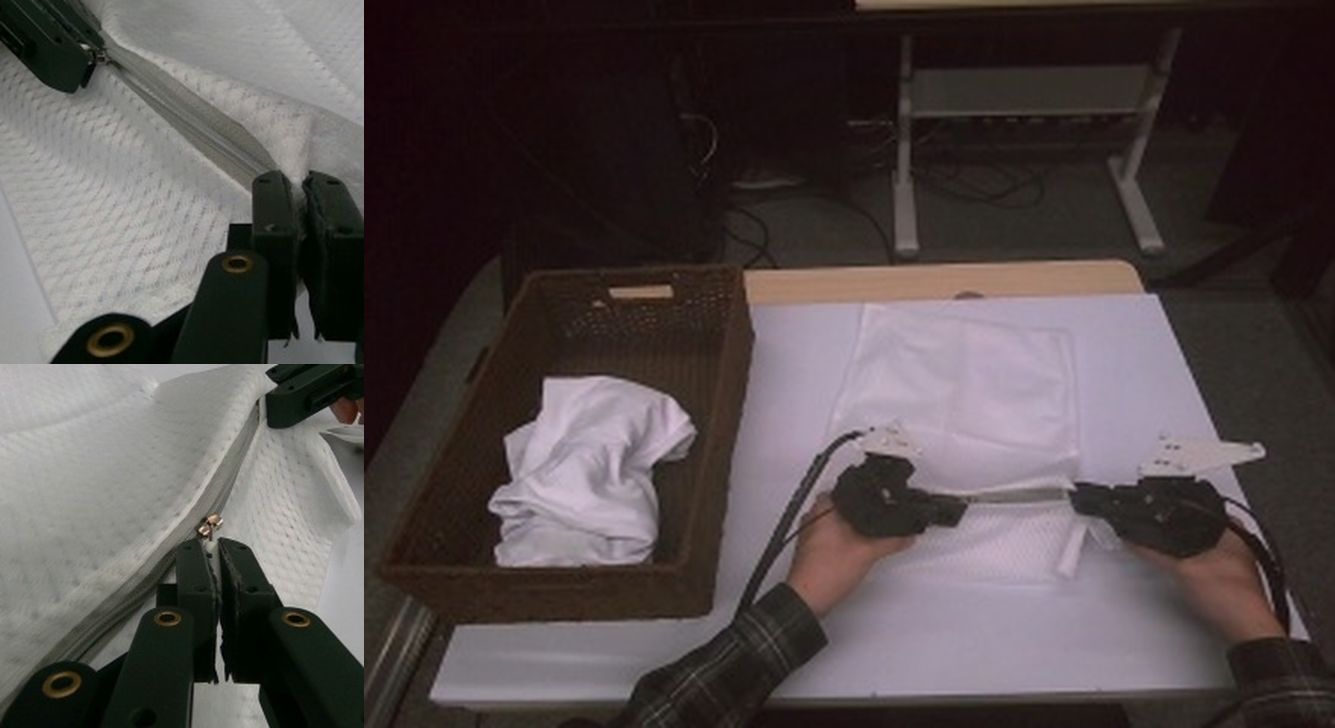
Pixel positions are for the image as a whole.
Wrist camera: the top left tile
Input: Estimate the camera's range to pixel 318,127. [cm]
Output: 11.9 cm
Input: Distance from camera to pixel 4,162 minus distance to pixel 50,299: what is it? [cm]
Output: 6.7 cm
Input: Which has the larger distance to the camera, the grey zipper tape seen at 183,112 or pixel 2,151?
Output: Pixel 2,151
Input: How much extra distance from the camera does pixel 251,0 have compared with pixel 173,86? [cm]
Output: 9.6 cm
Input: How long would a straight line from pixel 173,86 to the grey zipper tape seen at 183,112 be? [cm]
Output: 1.1 cm
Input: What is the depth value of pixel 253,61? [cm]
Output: 20.7 cm
